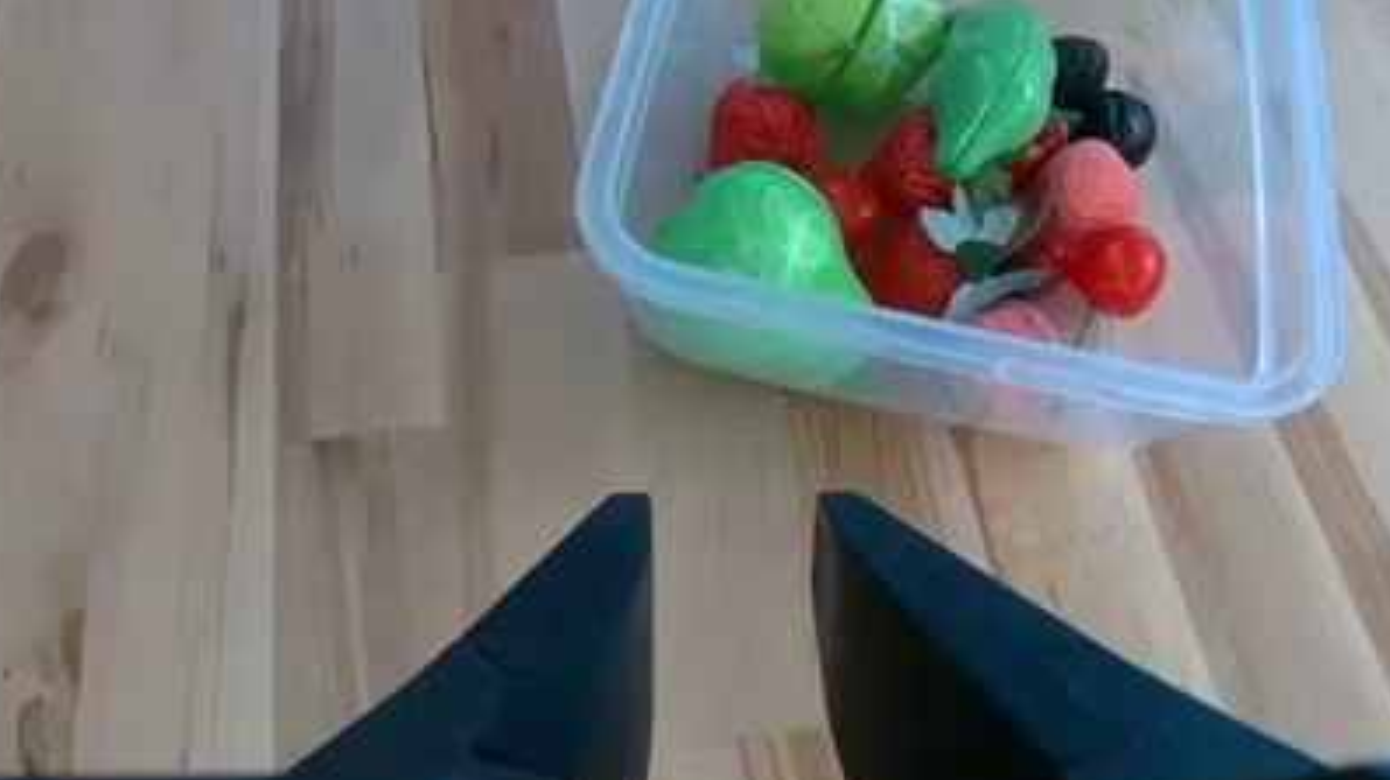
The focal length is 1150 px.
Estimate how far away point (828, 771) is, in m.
0.257
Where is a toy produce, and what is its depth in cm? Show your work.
Position in the image: (849, 12)
Edge pixels: (761, 33), (943, 33)
Apparent size = 943 − 761 = 182 px
True size ≈ 5.0 cm
Distance = focal length × true size ÷ apparent size = 1150 × 5.0 ÷ 182 = 31.6 cm
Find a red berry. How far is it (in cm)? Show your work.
Position in the image: (1115, 267)
Edge pixels: (1069, 271), (1164, 271)
Apparent size = 1164 − 1069 = 95 px
True size ≈ 2.4 cm
Distance = focal length × true size ÷ apparent size = 1150 × 2.4 ÷ 95 = 29.1 cm
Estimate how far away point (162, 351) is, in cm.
29.4
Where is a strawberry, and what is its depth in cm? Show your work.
Position in the image: (765, 117)
Edge pixels: (712, 125), (817, 125)
Apparent size = 817 − 712 = 105 px
True size ≈ 2.9 cm
Distance = focal length × true size ÷ apparent size = 1150 × 2.9 ÷ 105 = 31.8 cm
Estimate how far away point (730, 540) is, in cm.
28.1
